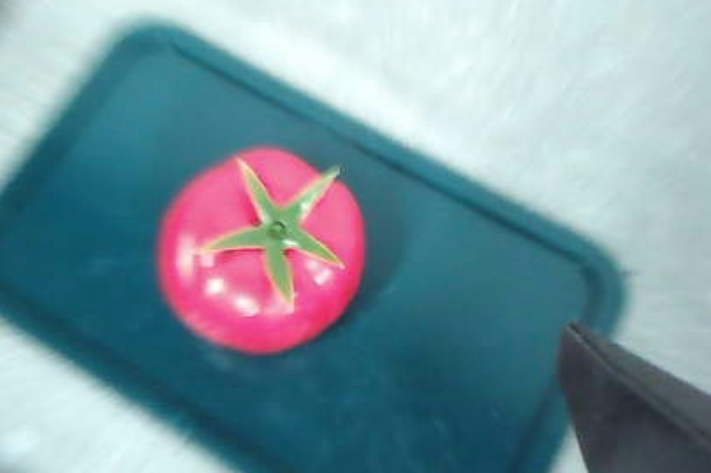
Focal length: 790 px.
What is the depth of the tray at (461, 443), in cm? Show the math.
Real size ≈ 26.8 cm
Edges: (22, 162), (559, 441)
Size in the image = √((559 - 22)² + (441 - 162)²) = 605 px
Distance from the camera = focal length × real size / size in the image = 790 × 26.8 / 605 = 35.0 cm
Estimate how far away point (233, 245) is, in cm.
29.1
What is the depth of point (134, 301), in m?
0.35
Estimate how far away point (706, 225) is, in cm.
36.4
